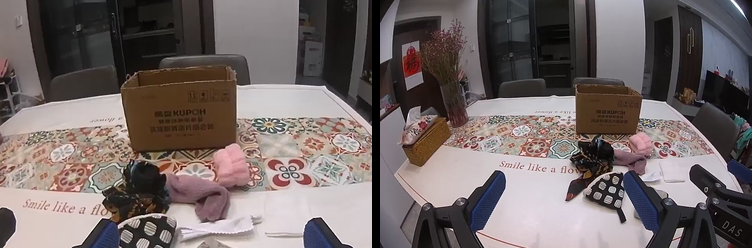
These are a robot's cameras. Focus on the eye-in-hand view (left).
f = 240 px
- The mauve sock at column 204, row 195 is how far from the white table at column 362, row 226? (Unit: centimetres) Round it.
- roughly 27 centimetres
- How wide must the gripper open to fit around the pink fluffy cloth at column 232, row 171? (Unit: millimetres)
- roughly 58 millimetres
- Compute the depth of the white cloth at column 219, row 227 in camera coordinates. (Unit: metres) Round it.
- roughly 0.33 metres
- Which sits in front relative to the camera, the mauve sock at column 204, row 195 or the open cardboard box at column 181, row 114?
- the mauve sock
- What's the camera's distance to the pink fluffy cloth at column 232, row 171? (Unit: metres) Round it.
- roughly 0.39 metres
